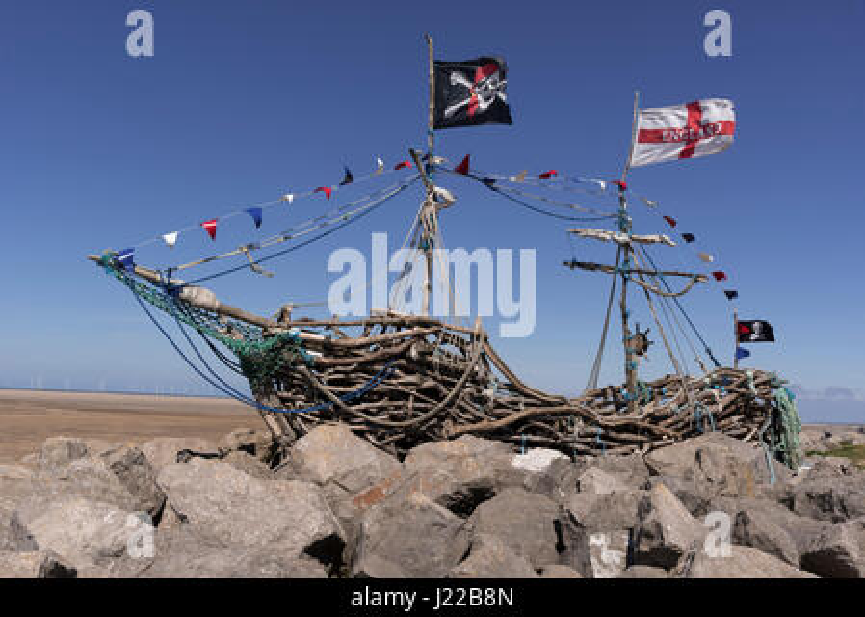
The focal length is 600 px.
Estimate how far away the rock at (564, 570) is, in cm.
543.0
